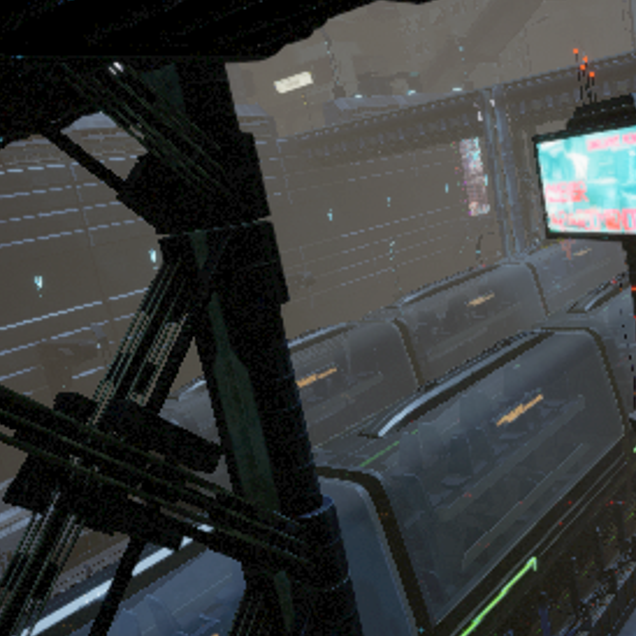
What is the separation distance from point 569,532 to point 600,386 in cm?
375

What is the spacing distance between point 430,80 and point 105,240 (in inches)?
1557

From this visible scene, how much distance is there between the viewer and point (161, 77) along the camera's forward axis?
19.2ft

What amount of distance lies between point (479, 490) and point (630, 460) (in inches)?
253

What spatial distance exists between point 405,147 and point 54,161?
54.4 ft

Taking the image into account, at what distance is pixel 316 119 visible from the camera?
7604 cm

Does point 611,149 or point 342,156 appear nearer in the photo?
point 611,149

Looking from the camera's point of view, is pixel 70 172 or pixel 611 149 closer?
pixel 611 149

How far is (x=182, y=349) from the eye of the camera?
5328 mm

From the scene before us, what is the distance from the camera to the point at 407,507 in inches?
508

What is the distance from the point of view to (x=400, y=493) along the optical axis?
14.2 m

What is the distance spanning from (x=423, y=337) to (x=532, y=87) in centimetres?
1473

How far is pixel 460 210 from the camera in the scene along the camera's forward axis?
53.9m

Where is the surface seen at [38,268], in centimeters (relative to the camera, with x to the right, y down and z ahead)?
(-1129, -207, 3300)

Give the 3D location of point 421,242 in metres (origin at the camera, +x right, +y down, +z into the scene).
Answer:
(7.43, -5.22, 50.92)

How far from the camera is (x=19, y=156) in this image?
33.1 metres

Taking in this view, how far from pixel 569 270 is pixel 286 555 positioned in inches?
1072

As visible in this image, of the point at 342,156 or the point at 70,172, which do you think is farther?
the point at 342,156

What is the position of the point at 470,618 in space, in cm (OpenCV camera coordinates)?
(266, 514, 1240)

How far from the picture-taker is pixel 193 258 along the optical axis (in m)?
6.07

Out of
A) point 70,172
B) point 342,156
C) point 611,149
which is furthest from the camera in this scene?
point 342,156

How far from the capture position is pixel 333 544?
607 cm

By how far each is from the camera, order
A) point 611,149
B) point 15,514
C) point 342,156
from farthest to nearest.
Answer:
point 342,156, point 15,514, point 611,149
